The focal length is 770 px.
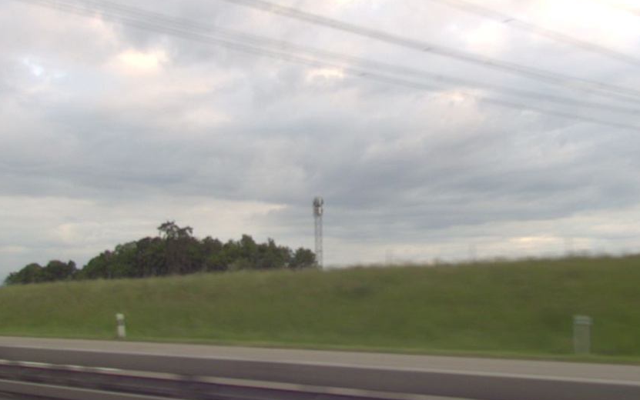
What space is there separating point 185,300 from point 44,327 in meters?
8.26

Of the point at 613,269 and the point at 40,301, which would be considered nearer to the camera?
the point at 613,269

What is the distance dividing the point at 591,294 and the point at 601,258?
7.19 m

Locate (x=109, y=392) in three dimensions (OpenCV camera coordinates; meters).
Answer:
(-2.87, 2.56, 10.24)

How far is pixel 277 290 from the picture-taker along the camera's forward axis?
38556mm

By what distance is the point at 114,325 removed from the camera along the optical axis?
37.2 m

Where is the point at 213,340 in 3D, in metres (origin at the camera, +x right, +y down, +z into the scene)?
(-4.25, 5.47, 30.24)

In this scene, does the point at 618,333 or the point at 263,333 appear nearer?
the point at 618,333

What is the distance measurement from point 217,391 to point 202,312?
27.7 metres

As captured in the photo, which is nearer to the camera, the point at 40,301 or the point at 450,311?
the point at 450,311

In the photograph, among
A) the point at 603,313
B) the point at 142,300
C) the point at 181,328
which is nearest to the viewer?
the point at 603,313

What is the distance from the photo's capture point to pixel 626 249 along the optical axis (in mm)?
33884

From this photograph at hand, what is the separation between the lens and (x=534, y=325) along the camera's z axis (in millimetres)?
24807

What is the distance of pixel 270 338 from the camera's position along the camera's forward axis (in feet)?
98.8

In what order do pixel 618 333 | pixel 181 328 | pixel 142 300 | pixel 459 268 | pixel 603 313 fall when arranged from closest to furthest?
pixel 618 333 < pixel 603 313 < pixel 181 328 < pixel 459 268 < pixel 142 300

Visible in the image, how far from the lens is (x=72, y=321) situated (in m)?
40.9

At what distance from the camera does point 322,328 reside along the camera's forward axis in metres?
29.6

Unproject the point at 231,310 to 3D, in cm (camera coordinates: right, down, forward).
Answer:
(-405, 488, 3455)

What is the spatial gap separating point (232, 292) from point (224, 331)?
7.12 meters

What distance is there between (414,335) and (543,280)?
6.24 m

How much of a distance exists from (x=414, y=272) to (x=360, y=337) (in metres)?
9.08

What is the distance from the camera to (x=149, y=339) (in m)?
33.2

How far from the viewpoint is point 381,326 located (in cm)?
2803
